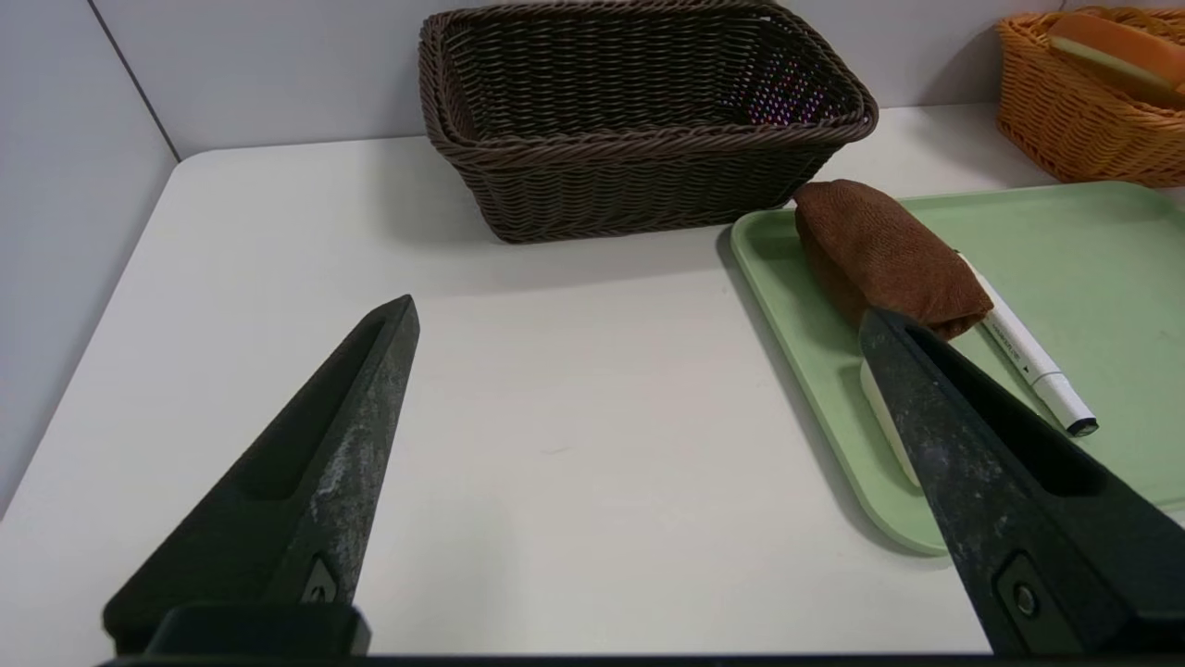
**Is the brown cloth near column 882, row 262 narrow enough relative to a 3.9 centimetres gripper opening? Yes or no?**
No.

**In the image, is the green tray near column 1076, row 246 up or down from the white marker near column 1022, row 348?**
Up.

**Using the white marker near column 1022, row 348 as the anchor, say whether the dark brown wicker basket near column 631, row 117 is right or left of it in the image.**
Left.

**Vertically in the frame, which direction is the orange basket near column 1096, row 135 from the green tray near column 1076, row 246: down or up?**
Up.

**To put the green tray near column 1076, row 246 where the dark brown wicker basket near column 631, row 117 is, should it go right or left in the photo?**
Left.

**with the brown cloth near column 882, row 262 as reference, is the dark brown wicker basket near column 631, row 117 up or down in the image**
Up.

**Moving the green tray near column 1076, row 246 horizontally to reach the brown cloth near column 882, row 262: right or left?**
Left.

